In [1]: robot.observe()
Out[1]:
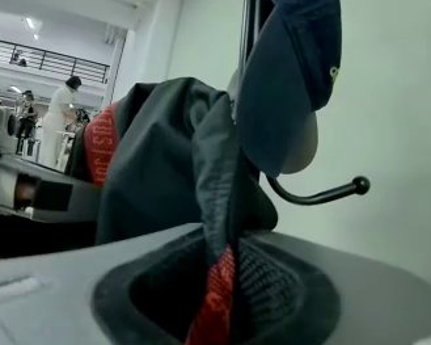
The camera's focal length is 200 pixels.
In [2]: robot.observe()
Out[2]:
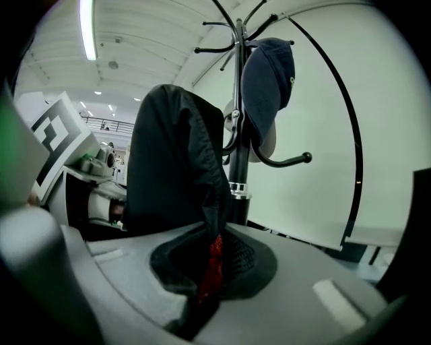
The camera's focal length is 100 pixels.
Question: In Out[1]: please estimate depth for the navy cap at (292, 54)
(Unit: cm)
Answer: 12.5

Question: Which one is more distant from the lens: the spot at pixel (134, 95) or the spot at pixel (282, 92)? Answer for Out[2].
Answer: spot at pixel (134, 95)

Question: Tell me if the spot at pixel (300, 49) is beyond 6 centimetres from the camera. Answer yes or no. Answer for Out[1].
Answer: yes

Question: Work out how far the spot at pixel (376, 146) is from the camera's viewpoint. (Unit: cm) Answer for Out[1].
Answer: 38.3

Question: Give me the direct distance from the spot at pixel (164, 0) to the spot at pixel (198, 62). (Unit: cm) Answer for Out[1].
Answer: 102.2

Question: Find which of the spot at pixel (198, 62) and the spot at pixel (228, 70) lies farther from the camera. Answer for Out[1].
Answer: spot at pixel (198, 62)

